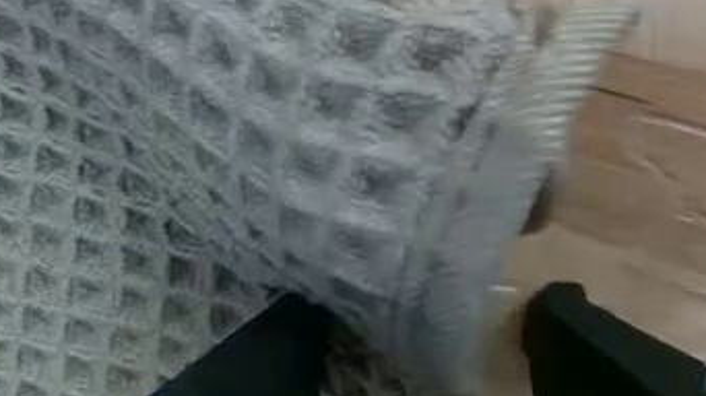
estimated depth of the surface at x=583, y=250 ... 10 cm
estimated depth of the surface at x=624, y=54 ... 9 cm
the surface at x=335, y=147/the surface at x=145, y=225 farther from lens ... The surface at x=145, y=225
